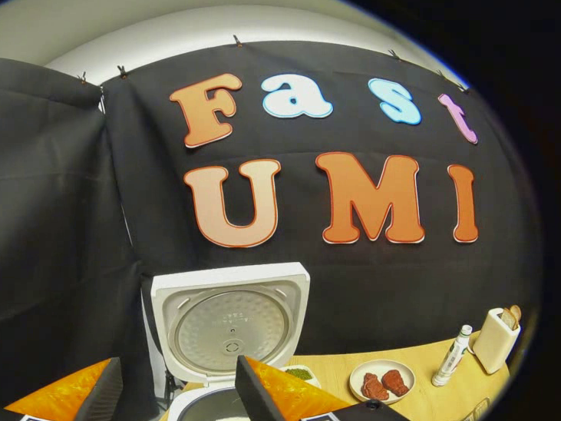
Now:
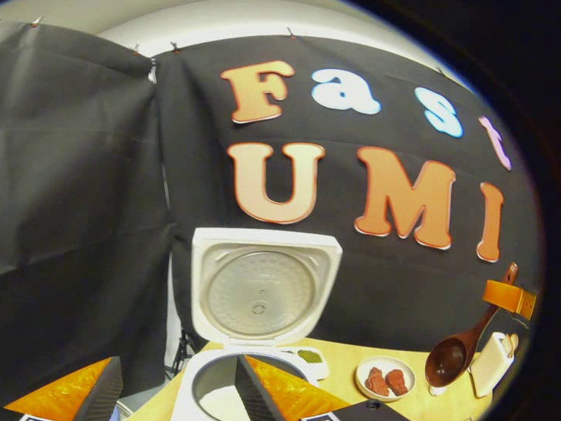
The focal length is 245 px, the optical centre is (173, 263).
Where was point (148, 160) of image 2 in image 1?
[104, 197]
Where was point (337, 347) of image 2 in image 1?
[325, 360]
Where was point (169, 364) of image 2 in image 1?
[161, 395]
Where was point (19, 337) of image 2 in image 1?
[2, 393]
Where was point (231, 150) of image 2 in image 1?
[187, 178]
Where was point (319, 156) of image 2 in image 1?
[276, 171]
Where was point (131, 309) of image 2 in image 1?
[110, 351]
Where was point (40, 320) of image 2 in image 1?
[19, 375]
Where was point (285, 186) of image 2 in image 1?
[246, 208]
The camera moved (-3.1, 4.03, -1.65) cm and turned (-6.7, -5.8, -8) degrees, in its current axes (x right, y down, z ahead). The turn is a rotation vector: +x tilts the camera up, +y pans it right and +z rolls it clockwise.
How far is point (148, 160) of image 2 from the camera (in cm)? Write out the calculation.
Match in image 1: (104, 197)
Lens distortion: too large to triangulate
Depth ≈ 90.4 cm
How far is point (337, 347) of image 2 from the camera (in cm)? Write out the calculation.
Match in image 1: (325, 360)
Lens distortion: too large to triangulate
Depth ≈ 60.4 cm
